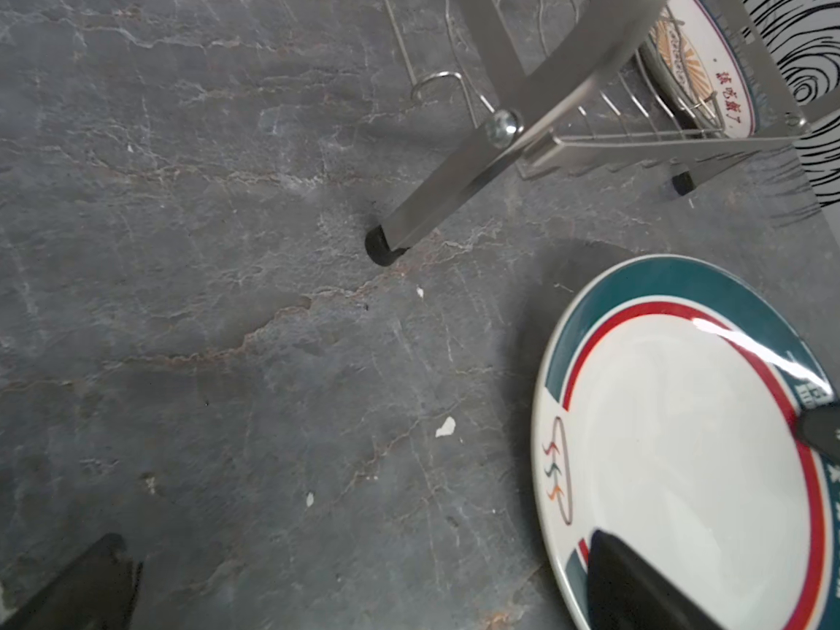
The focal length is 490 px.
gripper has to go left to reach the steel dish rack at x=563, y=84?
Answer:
no
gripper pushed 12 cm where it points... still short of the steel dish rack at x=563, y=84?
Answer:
no
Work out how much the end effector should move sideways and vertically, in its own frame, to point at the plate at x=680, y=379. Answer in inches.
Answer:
It's 6.9 in right and 3.1 in down in the gripper's frame.
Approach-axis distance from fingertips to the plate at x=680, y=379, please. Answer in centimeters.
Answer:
Approx. 15.0 cm.
